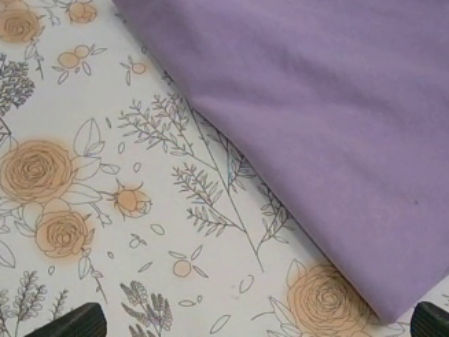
fingertips to the purple cloth at pixel (415, 69), forward component along the gripper's axis only, in millimeters? Answer in JSON.
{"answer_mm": 202}
Tell me if the tool tip is pointed at the purple cloth at pixel (415, 69) with no more than 51mm of miss. Answer in JSON.
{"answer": false}
